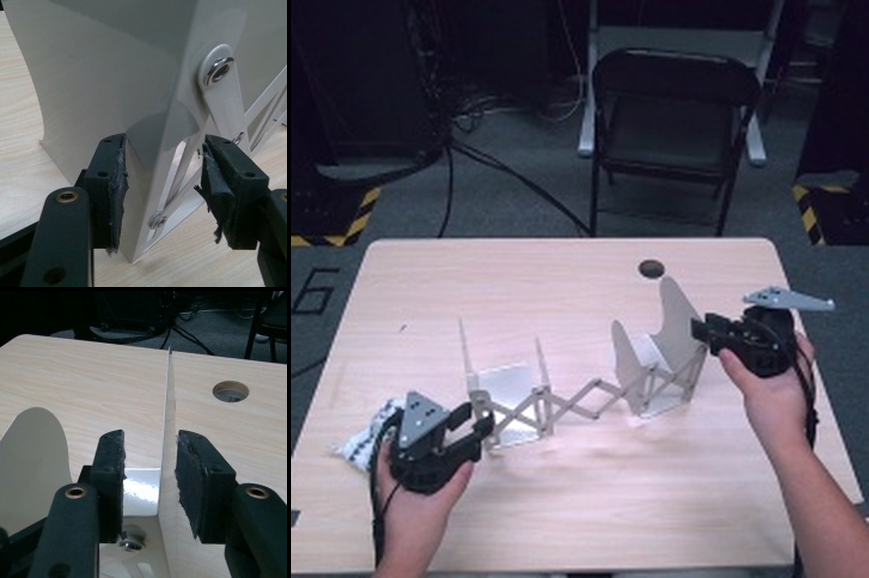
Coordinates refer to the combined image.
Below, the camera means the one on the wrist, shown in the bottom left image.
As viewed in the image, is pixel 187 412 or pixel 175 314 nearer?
pixel 187 412

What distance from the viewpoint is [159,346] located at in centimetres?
169.2

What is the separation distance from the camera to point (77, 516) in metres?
0.061

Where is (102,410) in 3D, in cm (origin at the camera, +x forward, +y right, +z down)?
(39.6, -6.4, -3.6)

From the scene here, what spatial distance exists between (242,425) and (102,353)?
1.022 ft

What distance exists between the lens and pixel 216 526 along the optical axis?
0.080 meters

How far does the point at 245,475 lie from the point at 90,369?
331 millimetres

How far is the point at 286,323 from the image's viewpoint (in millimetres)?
900

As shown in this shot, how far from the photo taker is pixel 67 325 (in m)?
1.579

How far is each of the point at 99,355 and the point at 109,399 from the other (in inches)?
5.58

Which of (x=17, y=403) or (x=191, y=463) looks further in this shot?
(x=17, y=403)

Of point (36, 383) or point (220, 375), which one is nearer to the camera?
point (220, 375)

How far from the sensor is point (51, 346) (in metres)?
0.572

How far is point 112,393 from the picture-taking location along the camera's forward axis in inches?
16.59

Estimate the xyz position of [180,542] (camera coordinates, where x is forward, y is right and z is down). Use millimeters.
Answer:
(250, 34, 103)

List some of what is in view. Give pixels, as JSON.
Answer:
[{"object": "thin plate", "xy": [167, 439]}]

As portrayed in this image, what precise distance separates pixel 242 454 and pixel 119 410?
180mm

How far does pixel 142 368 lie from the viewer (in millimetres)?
460
